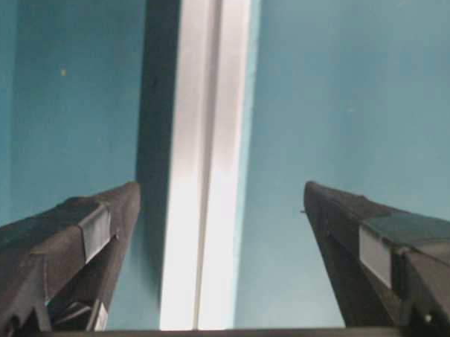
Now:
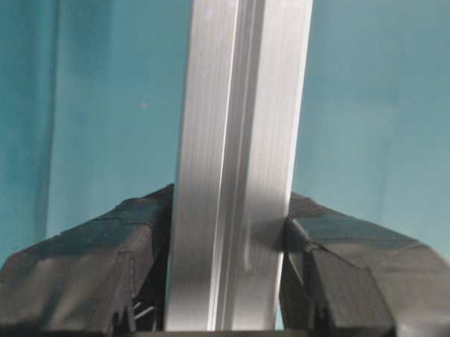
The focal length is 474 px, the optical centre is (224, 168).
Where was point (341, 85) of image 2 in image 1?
[404, 6]
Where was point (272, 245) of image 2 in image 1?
moved
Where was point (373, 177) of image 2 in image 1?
out of view
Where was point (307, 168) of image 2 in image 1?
[349, 155]
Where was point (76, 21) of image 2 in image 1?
out of view
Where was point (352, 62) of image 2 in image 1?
out of view
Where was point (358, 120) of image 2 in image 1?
[435, 66]
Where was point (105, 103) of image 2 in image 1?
out of view
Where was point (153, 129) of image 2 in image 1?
[72, 93]
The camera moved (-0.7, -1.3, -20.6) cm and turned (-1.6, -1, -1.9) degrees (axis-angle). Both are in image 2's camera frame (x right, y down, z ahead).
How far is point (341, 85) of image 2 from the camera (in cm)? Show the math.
In image 1: (404, 6)
Lens distortion: small
With the camera's turn undone = (404, 6) rotated by (1.6, 1, 1.9) degrees = (421, -4)
Disparity in y = -4 - 85 = -89 px
Pixels from centre = -4 - 168 = -172 px
Depth = (focal length * move down - pixels from centre * move ahead) / disparity = (474 * (-1.3) - (-172) * (-20.6)) / (-89) = (-616.2 - 3543.2) / (-89) = -4159.4 / (-89) = 46.7 cm
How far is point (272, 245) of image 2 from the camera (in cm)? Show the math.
In image 1: it moved, so can't triangulate
Estimated depth: about 12.2 cm
